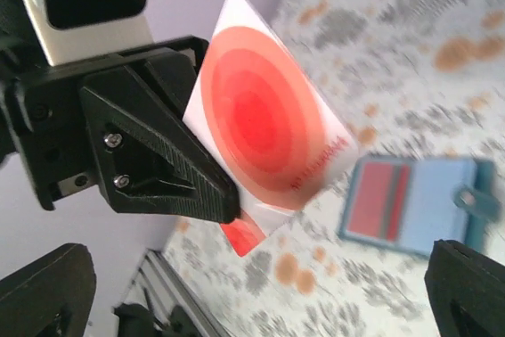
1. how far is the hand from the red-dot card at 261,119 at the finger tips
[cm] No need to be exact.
4
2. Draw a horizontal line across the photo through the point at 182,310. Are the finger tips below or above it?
above
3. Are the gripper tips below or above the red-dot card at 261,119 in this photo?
below
